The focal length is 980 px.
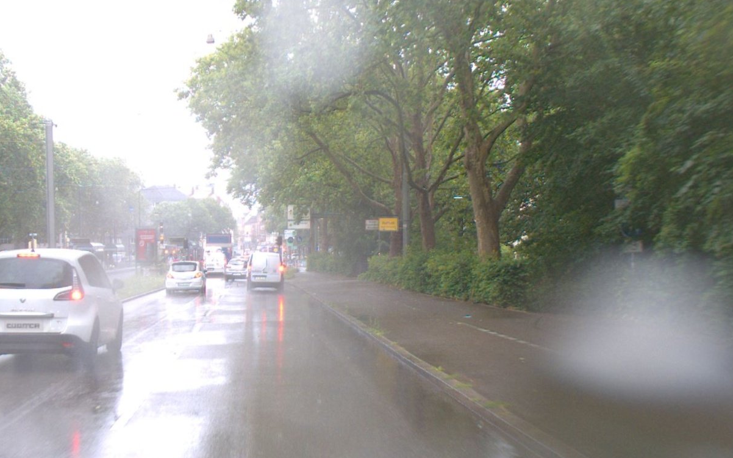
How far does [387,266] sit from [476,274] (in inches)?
813

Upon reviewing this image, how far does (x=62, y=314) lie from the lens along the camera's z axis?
42.2ft

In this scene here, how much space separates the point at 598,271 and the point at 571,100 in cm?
457

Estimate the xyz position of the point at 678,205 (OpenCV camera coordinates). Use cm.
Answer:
(551, -38, 1796)

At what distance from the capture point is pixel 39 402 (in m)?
12.7

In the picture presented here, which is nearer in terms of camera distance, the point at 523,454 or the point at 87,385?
the point at 523,454

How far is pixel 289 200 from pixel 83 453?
6587 centimetres

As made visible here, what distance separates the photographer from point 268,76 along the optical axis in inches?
1358

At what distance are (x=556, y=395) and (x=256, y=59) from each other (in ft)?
79.7

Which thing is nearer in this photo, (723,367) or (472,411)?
(472,411)

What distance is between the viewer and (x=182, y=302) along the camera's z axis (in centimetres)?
4328

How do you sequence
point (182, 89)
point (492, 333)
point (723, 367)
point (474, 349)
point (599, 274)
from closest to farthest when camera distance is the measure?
point (723, 367), point (474, 349), point (492, 333), point (599, 274), point (182, 89)

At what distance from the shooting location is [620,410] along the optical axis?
956 cm

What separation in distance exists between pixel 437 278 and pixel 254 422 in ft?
87.3

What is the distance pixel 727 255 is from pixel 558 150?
35.7 ft

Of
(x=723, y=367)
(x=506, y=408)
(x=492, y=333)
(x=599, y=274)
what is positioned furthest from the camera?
(x=599, y=274)

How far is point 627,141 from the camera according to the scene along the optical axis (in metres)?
20.8

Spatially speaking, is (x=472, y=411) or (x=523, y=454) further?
(x=472, y=411)

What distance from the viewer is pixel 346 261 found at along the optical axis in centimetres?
7315

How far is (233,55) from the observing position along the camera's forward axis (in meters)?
41.1

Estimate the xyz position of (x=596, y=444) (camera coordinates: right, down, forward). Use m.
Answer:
(1.82, 1.64, 7.94)

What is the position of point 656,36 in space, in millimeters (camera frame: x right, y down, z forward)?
(6595, -4188, 23218)

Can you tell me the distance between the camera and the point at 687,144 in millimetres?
16853
